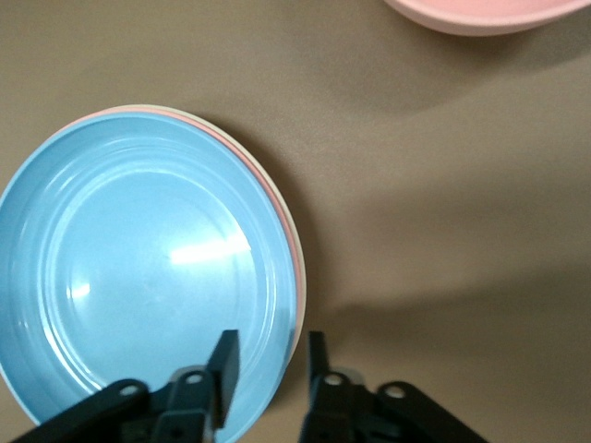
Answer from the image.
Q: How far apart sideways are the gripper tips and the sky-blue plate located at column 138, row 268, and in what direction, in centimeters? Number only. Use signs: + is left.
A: +9
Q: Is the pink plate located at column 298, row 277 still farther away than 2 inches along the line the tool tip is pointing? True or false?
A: false
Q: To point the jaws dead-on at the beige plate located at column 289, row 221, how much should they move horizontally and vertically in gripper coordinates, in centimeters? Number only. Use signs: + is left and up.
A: [-1, +6]
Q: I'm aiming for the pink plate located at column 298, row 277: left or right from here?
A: right
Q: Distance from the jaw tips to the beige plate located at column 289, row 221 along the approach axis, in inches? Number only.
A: 1
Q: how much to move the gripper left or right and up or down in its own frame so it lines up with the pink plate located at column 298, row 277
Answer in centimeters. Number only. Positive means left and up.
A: [-1, +3]
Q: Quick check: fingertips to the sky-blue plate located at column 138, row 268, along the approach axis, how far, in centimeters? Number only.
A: 7
